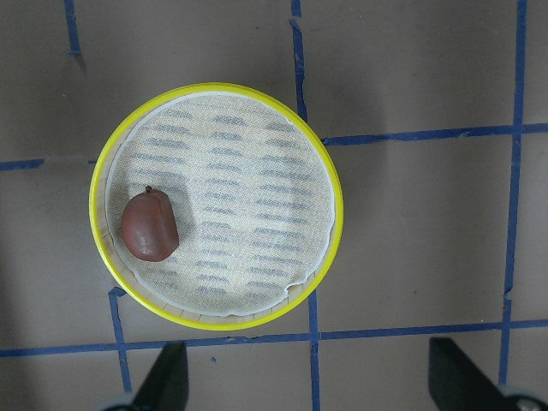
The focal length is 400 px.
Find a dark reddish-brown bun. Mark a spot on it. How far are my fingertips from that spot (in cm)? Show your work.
Where the fingertips would meet: pixel (305, 348), depth ≈ 16.0 cm
Dark reddish-brown bun: pixel (150, 226), depth ≈ 34.9 cm
Ahead = object depth − fingertip depth = 34.9 − 16.0 = 18.9 cm
Right of the fingertips ≈ -12.2 cm
Down from the fingertips ≈ -3.9 cm
Straight-line distance = √(ahead² + right² + down²) = √(18.9² + (-12.2)² + (-3.9)²) = 22.8 cm
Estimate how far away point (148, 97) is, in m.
0.441
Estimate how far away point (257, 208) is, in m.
0.375
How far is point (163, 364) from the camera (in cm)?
12.8
